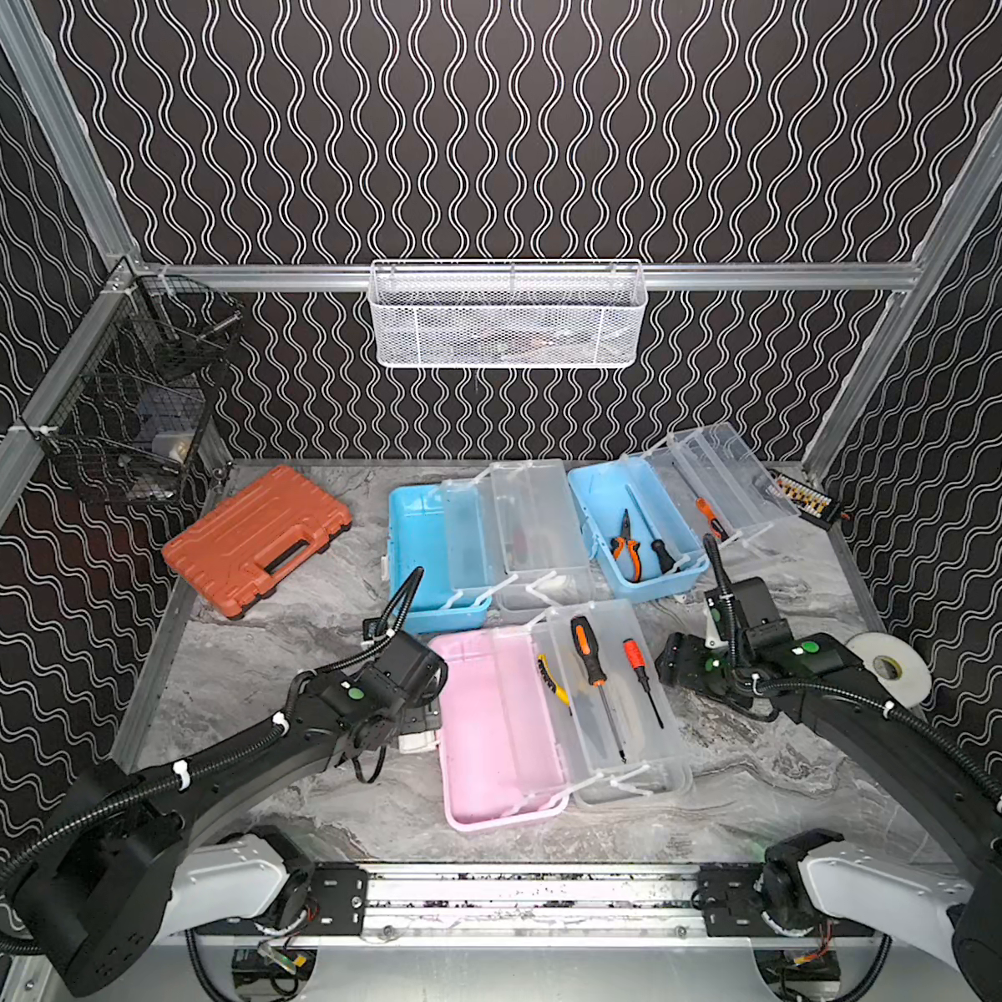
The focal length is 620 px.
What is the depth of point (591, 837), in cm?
80.9
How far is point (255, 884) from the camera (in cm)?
60.6
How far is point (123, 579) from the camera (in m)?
0.951
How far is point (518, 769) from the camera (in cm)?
77.4
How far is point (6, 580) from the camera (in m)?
0.706
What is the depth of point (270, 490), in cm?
111.4
